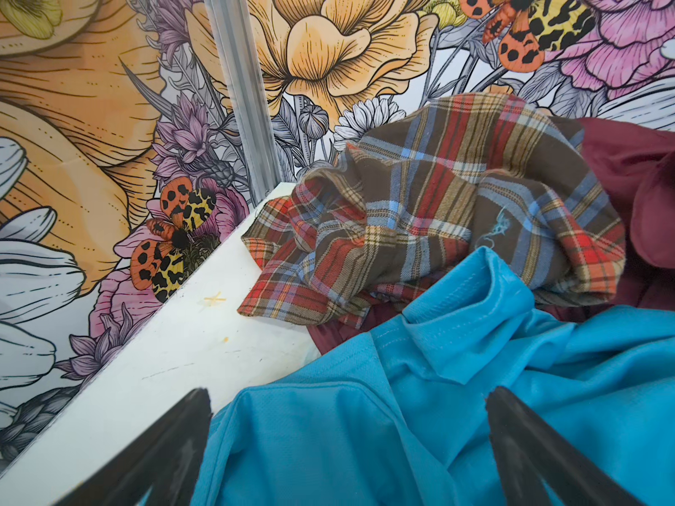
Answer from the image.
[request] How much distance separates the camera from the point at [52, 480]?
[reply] About 194 millimeters.
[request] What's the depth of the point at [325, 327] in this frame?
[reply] Approximately 237 millimeters.
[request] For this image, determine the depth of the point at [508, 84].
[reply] Roughly 344 millimeters from the viewpoint.
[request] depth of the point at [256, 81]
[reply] Maybe 436 millimeters.
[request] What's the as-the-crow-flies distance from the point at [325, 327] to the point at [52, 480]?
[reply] 194 millimeters or so.
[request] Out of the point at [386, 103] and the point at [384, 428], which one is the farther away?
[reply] My answer is the point at [386, 103].
